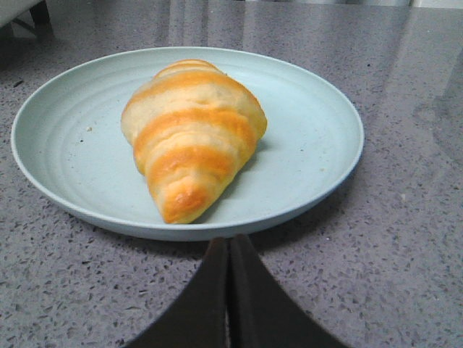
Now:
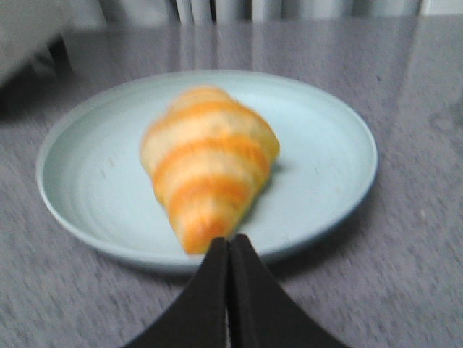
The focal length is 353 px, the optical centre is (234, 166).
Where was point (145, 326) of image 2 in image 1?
[117, 292]
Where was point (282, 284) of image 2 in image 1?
[260, 257]
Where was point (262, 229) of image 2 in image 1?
[244, 203]
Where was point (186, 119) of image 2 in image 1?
[171, 87]
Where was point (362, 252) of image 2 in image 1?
[341, 230]
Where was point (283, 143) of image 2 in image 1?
[269, 121]
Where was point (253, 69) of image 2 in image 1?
[244, 48]
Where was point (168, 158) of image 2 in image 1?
[150, 125]
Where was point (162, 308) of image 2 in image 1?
[136, 274]
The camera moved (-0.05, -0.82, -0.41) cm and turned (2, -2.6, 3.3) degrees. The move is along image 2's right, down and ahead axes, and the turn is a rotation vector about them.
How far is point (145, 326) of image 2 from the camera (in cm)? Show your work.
Same point in image 1: (117, 292)
Lens distortion: small
Without the rotation = (117, 292) rotated by (-2, 2.6, -3.3) degrees = (141, 310)
Disparity in y = 310 - 326 = -16 px
Pixels from centre = 310 - 166 = 144 px
Depth = (focal length * move down - pixels from centre * move ahead) / disparity = (353 * (-0.82) - 144 * (-0.41)) / (-16) = (-289.46 - (-59.04)) / (-16) = -230.42 / (-16) = 14.4 cm
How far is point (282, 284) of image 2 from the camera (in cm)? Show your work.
Same point in image 1: (260, 257)
Lens distortion: small
Without the rotation = (260, 257) rotated by (-2, 2.6, -3.3) degrees = (282, 269)
Disparity in y = 269 - 284 = -15 px
Pixels from centre = 269 - 166 = 103 px
Depth = (focal length * move down - pixels from centre * move ahead) / disparity = (353 * (-0.82) - 103 * (-0.41)) / (-15) = (-289.46 - (-42.23)) / (-15) = -247.23 / (-15) = 16.5 cm
